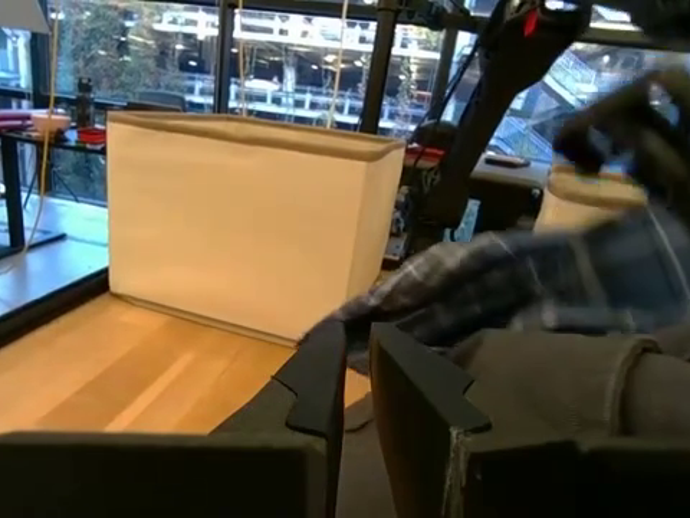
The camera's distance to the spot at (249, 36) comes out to 311.2 centimeters.
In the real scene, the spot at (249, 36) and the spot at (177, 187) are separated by 303.8 centimeters, point to point.
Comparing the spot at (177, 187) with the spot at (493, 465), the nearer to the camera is the spot at (493, 465).
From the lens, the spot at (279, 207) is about 46.1 centimeters away.
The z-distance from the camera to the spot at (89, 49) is 319.2 centimeters.
